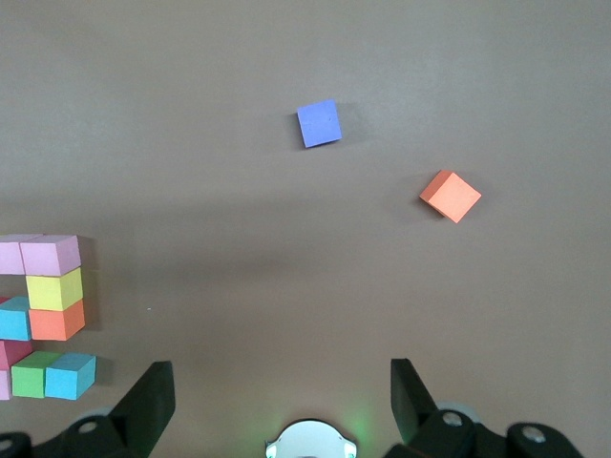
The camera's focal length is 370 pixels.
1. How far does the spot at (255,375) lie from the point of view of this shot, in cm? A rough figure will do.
About 74 centimetres.
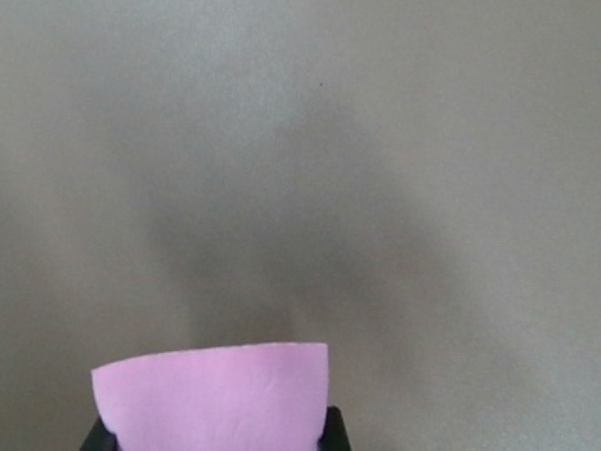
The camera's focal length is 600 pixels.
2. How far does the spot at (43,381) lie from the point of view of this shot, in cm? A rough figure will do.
About 28 centimetres.
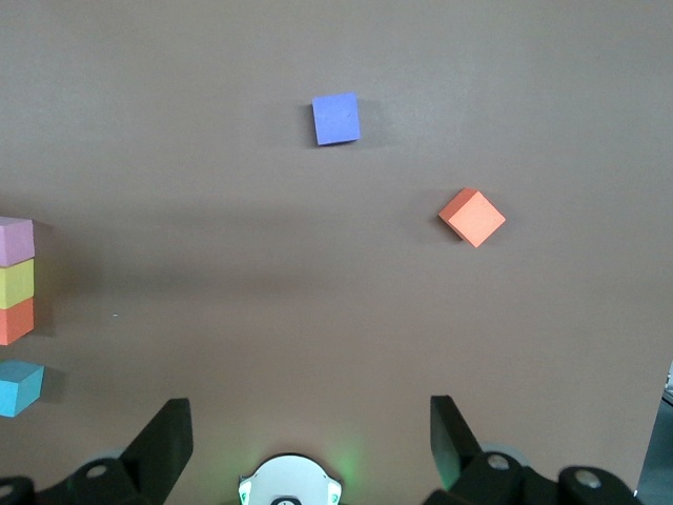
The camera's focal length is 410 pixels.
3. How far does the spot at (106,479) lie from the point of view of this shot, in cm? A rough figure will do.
About 10 centimetres.
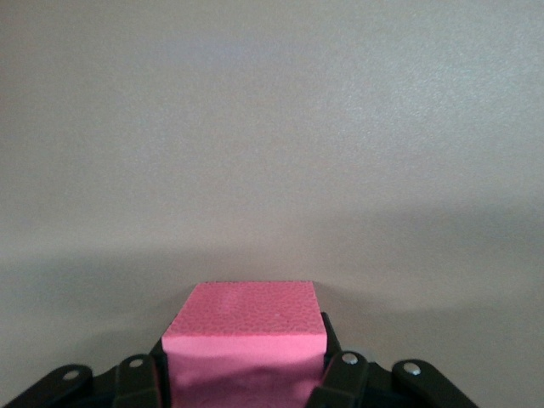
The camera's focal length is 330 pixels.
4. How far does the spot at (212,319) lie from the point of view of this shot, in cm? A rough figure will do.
About 13 centimetres.
